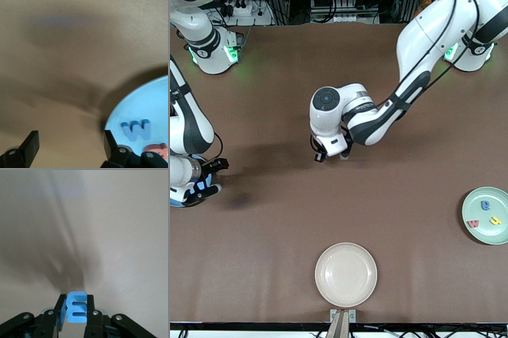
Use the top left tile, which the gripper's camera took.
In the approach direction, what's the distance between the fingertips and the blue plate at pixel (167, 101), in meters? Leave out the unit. 0.012
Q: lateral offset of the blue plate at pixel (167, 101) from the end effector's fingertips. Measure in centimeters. 12.2 right
